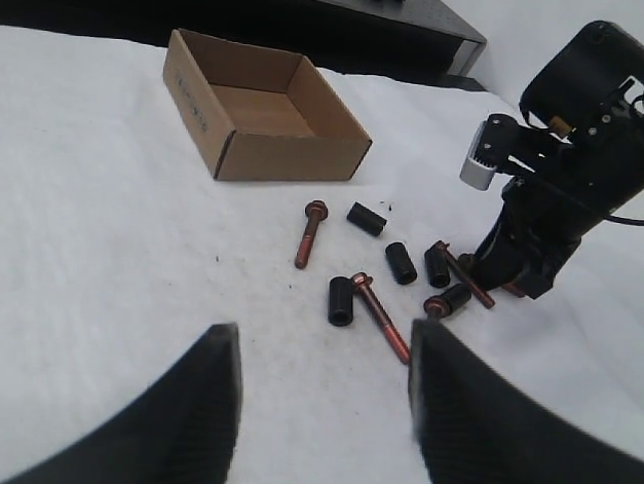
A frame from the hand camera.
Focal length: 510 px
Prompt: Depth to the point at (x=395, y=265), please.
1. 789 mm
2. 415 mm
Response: 2.

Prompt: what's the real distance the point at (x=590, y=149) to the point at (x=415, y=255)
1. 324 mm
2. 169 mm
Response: 2.

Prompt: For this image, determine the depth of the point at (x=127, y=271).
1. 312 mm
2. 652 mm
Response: 1.

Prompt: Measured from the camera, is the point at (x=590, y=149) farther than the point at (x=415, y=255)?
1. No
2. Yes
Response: 1.

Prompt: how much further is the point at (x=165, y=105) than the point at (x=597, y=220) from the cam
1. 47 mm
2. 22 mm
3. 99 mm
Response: 3.

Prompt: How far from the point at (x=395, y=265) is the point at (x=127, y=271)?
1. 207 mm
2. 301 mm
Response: 1.

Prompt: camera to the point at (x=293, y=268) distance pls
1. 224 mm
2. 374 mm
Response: 2.

